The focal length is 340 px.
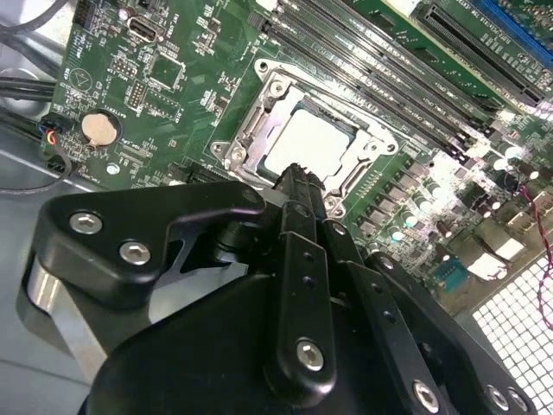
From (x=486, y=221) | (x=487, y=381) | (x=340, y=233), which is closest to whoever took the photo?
(x=487, y=381)

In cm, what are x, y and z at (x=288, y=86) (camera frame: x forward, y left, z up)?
(19.2, -0.7, 6.7)

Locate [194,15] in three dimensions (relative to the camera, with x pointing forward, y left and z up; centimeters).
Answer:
(17.7, 4.2, 9.9)

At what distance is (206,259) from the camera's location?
0.345 ft

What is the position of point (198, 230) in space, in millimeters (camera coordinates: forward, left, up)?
(93, 21, -7)

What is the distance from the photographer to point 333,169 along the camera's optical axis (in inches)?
8.55

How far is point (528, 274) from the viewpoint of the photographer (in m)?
0.223

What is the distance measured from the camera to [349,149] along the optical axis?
21.0cm

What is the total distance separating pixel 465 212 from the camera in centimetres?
24.4

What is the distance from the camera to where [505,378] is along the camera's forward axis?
0.277ft

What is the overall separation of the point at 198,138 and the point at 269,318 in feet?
0.524

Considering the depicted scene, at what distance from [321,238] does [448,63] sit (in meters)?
0.120

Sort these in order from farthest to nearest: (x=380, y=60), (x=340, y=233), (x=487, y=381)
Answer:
(x=380, y=60)
(x=340, y=233)
(x=487, y=381)

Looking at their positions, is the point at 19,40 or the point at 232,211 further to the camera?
the point at 19,40

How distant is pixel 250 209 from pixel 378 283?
4.3cm

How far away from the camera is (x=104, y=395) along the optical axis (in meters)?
0.050

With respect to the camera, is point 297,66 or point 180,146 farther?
point 180,146

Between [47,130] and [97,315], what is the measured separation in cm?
16.4

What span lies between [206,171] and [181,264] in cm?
13.1

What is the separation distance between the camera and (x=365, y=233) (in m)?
0.250

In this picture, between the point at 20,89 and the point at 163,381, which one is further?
the point at 20,89

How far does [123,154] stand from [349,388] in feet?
0.645

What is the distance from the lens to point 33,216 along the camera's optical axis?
0.597 ft
